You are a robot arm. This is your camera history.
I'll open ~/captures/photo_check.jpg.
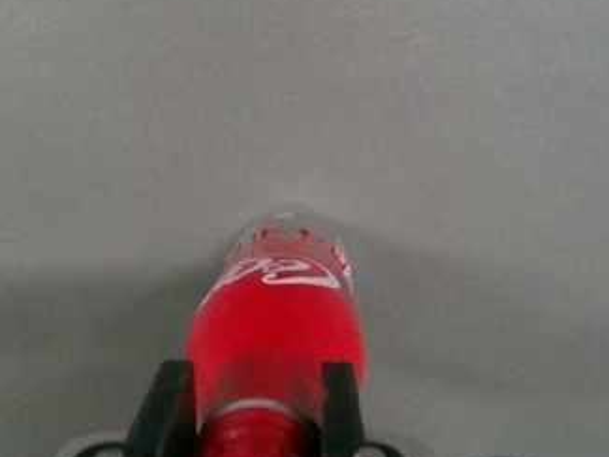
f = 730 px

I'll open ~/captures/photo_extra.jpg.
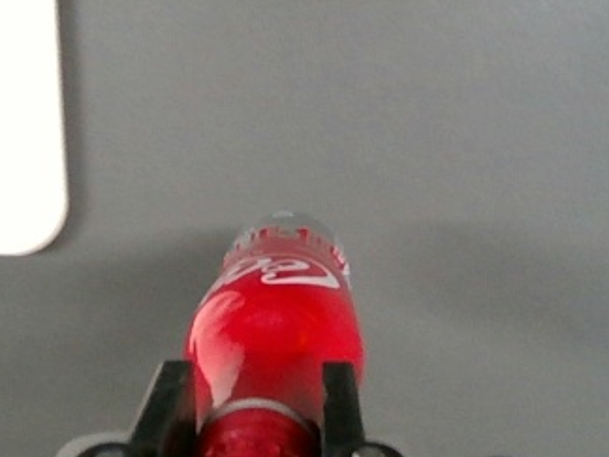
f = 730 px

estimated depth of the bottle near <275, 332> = 18.1 centimetres
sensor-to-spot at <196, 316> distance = 20.2 centimetres
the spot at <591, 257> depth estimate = 42.5 centimetres
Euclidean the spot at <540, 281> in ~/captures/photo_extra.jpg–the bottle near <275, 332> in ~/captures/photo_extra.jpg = 28.7 centimetres
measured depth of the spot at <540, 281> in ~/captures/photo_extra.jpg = 42.9 centimetres
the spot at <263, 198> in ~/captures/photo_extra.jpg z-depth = 42.7 centimetres
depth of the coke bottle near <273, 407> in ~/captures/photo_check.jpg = 14.3 centimetres
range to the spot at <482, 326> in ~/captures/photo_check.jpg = 31.8 centimetres
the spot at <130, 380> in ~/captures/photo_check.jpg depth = 32.4 centimetres
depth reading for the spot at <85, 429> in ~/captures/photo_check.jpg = 32.8 centimetres
